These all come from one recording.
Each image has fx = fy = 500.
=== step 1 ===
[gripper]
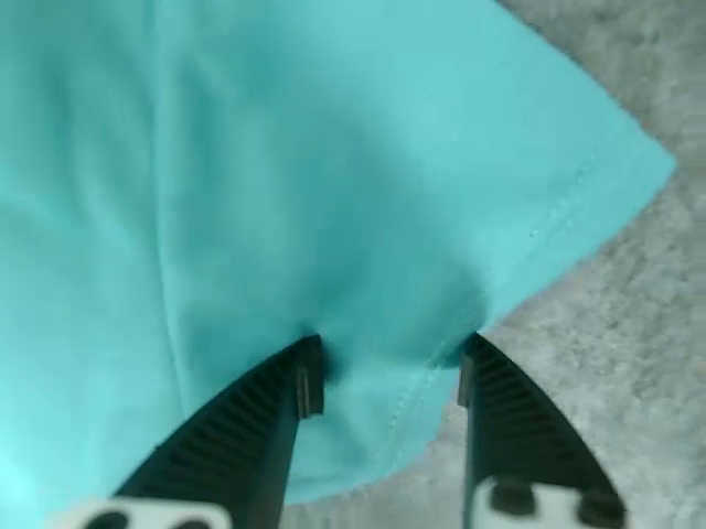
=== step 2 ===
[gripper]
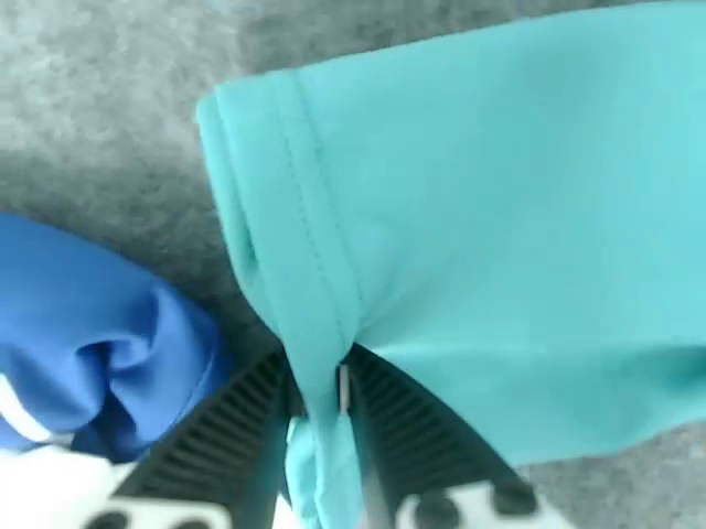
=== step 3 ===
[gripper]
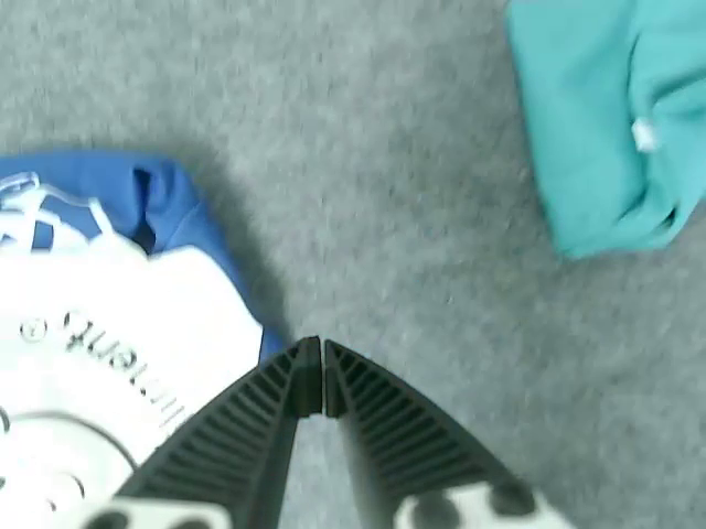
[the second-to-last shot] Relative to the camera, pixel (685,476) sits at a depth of 19.8 cm.
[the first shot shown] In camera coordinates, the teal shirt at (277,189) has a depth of 10.8 cm.
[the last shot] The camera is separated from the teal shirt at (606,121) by 24.5 cm.
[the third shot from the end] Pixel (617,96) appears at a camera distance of 9.9 cm.
